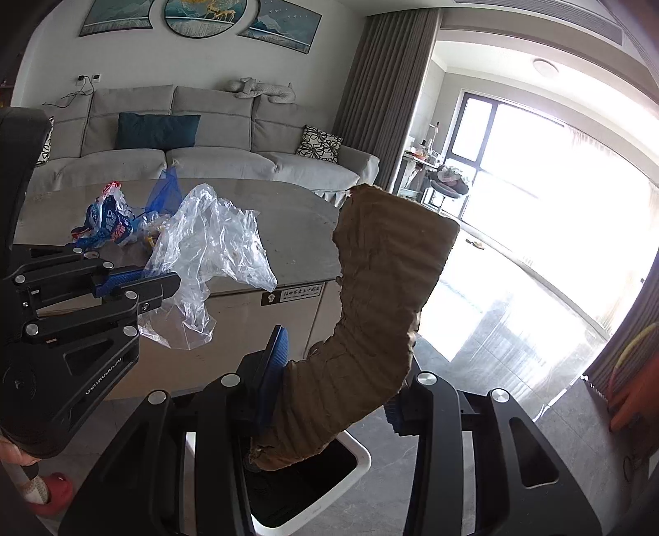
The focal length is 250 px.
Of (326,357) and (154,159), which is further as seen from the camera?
(154,159)

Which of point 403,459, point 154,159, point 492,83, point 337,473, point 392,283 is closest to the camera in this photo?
point 392,283

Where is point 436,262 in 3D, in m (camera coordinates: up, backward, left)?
(0.003, -0.067, -0.030)

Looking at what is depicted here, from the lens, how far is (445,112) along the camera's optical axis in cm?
310.1

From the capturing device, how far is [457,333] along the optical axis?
3.691ft

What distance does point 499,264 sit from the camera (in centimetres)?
252.3

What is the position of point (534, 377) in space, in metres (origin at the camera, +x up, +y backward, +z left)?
(-0.566, -0.924, -1.097)

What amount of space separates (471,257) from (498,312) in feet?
3.45

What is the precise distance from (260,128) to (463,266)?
83.93 inches

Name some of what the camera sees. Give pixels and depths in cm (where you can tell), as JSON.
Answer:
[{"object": "grey sofa", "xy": [206, 157], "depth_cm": 128.8}, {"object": "red slipper", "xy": [53, 488]}, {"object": "white open-topped trash bin", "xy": [363, 458], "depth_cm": 28.4}]

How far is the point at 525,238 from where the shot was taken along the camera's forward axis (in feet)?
8.74

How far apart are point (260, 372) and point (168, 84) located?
7.843 ft

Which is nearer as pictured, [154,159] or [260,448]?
[260,448]

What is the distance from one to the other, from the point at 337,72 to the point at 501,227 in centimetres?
294.4

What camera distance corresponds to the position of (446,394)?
0.07 m

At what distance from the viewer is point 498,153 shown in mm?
2747

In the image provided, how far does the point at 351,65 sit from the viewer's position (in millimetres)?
2155

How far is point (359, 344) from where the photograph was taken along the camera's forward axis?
78mm
